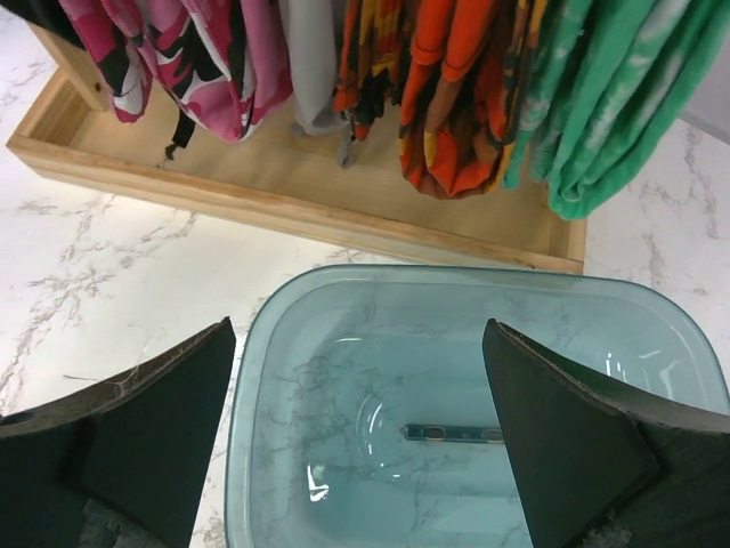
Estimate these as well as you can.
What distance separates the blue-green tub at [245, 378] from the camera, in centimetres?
Its depth is about 32.8cm.
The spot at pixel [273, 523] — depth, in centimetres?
About 36.7cm.
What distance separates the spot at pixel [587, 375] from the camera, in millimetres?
Roughly 99mm from the viewpoint.
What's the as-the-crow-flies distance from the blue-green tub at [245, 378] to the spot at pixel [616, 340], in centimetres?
32.4cm
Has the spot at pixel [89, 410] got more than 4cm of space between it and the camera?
Yes
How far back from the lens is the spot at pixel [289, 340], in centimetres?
42.3cm.
